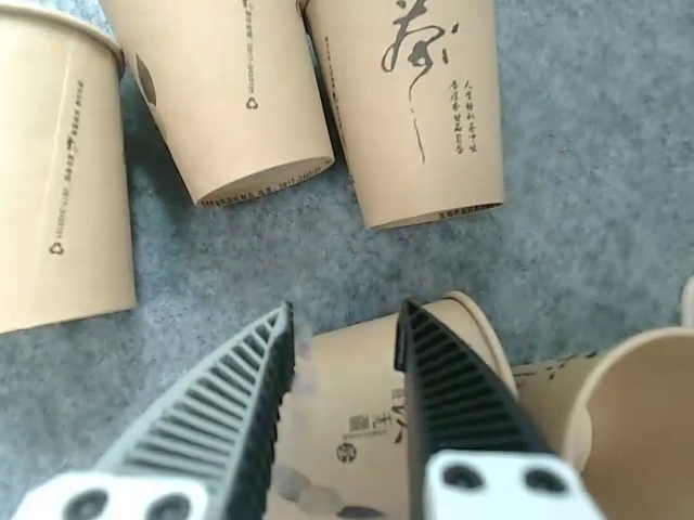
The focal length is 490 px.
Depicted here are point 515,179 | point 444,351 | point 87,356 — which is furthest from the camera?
point 515,179

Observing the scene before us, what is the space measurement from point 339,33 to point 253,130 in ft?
0.143

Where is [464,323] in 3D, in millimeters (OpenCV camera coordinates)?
(39, 21, 149)

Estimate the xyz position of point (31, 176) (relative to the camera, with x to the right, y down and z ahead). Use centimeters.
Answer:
(-7.1, -1.9, 11.6)

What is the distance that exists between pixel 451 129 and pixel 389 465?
97 millimetres

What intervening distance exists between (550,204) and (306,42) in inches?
4.92

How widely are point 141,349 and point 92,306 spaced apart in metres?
0.049

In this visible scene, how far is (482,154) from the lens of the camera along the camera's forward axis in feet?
0.502

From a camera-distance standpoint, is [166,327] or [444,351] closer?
[444,351]

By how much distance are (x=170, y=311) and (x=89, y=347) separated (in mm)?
28

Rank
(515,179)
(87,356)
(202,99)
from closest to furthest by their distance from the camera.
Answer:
(202,99), (87,356), (515,179)

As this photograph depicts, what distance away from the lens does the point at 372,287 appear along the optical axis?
18.9 cm

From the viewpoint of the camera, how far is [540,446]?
8.2 cm

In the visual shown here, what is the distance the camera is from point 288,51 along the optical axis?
5.61 inches

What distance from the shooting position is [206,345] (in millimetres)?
174

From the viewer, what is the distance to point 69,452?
160mm

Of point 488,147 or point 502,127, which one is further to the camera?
point 502,127

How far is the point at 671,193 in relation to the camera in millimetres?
228

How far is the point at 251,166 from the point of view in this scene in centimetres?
13.7

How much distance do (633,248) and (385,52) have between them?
14.9 cm

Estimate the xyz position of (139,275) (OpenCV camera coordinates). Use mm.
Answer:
(-68, 7, 172)

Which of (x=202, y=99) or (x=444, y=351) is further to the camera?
(x=202, y=99)

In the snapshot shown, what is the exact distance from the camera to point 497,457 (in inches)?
3.04
